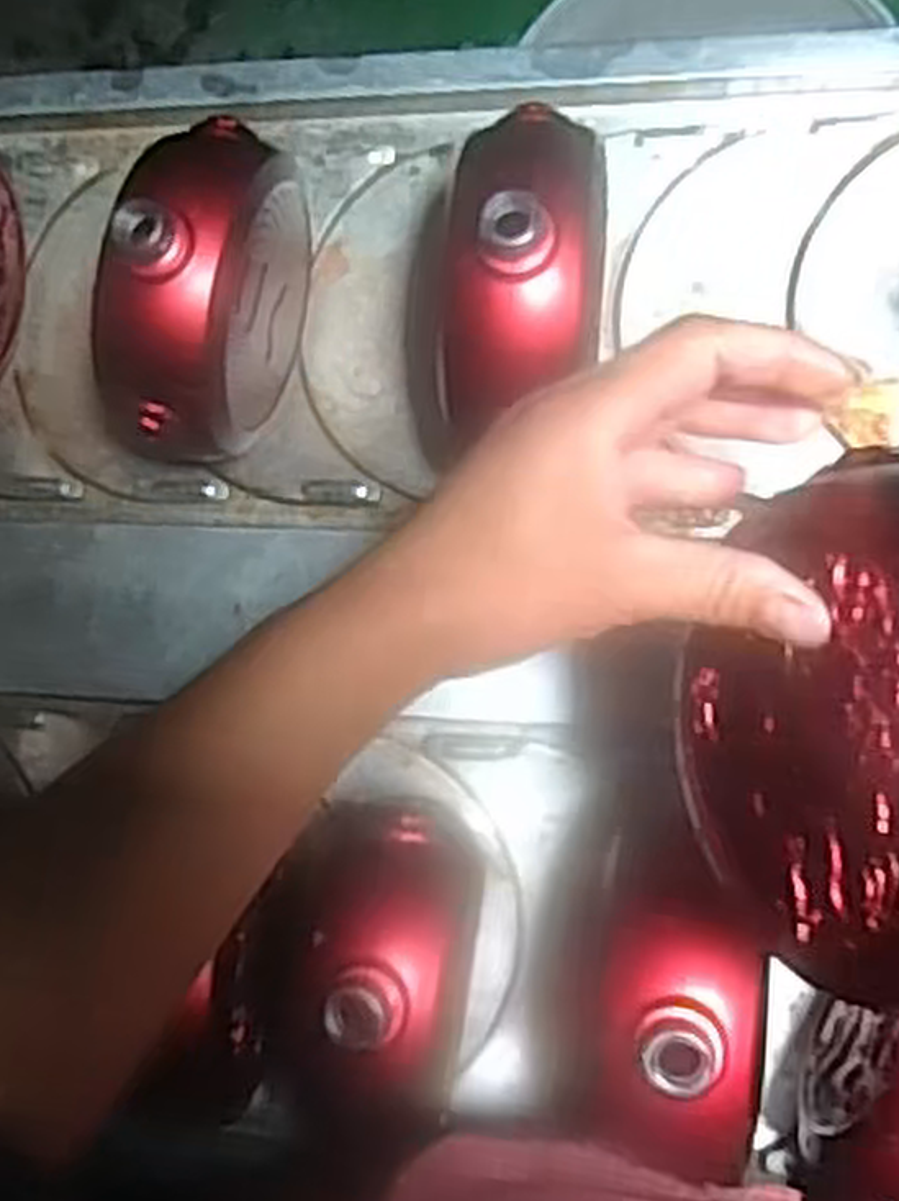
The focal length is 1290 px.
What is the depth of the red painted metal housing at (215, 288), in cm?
55.8
